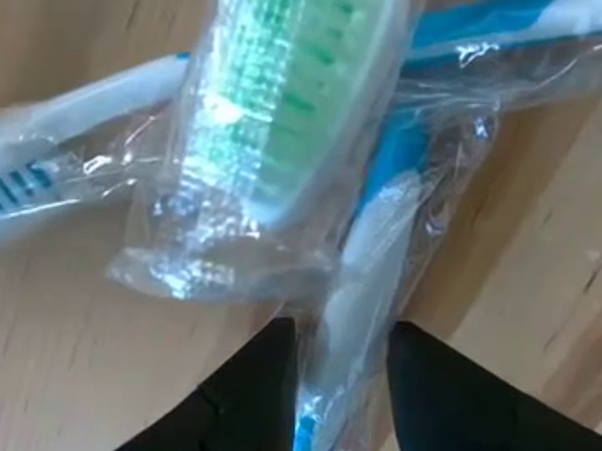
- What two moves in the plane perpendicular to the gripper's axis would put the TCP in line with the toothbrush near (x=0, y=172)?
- Left by 54 mm, then up by 38 mm
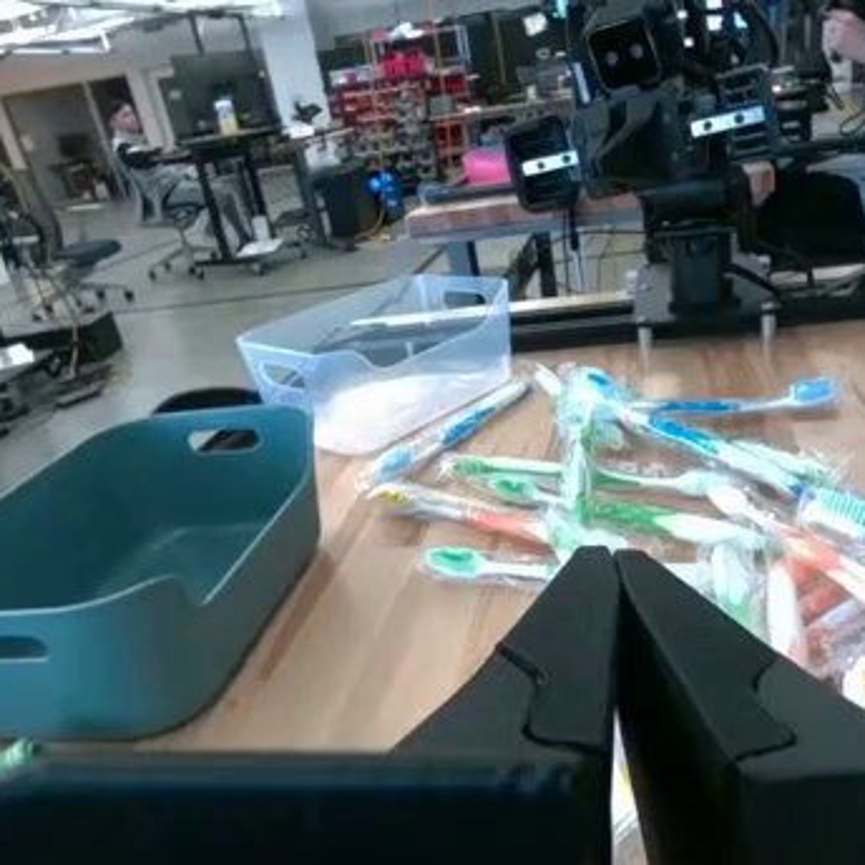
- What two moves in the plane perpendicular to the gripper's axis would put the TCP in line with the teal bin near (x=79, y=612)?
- Left by 186 mm, then down by 105 mm
